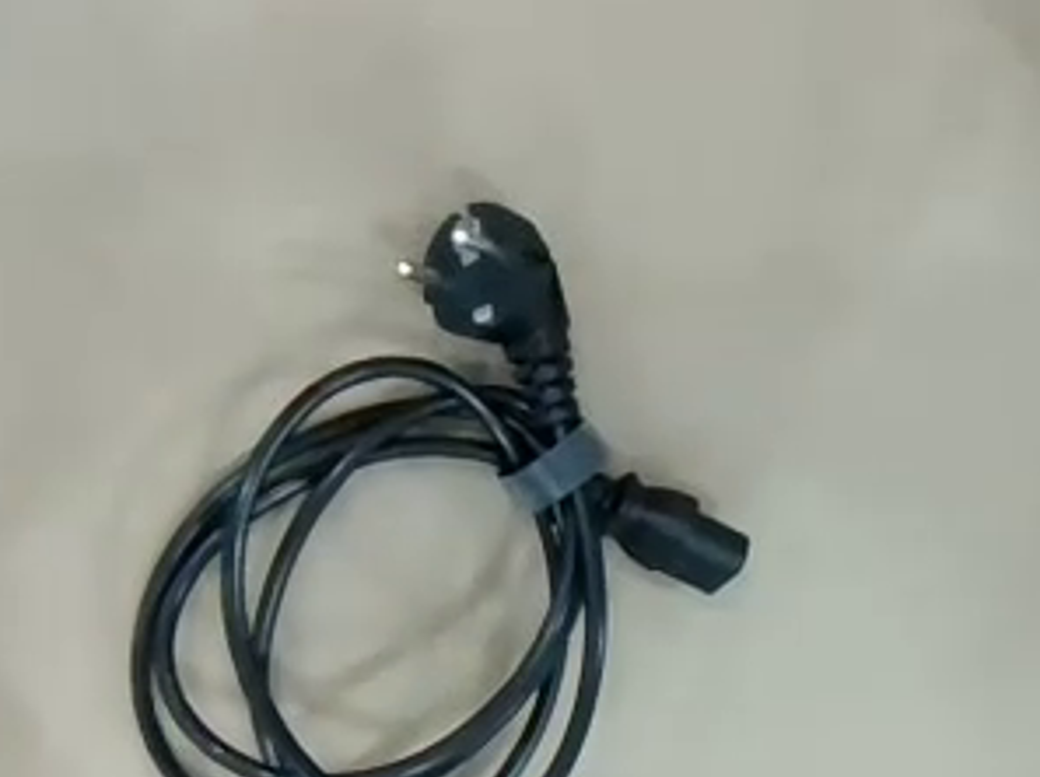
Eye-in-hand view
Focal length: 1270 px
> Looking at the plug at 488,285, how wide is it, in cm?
3.4
